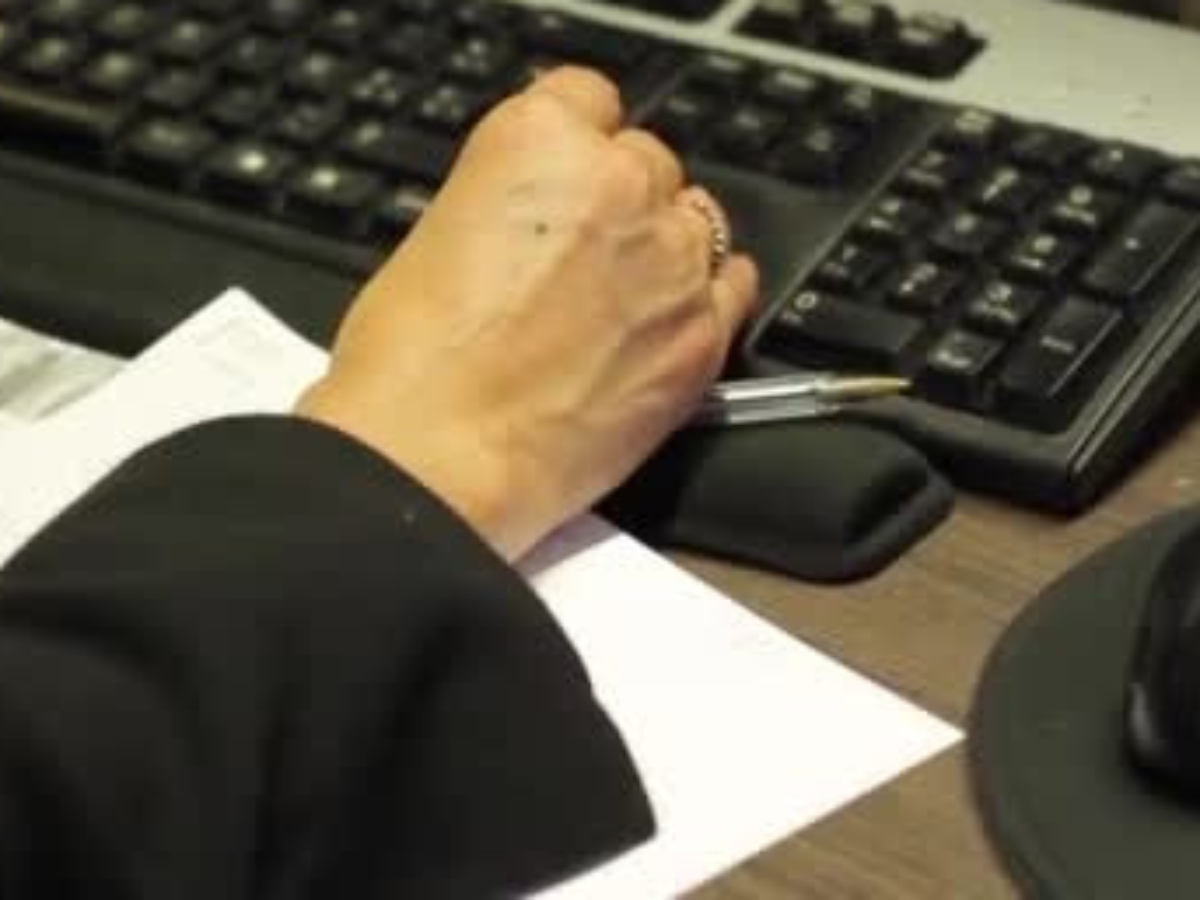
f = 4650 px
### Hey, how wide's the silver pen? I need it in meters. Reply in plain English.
Just about 0.010 m.

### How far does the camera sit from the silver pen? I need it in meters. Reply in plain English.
The depth is 1.145 m.

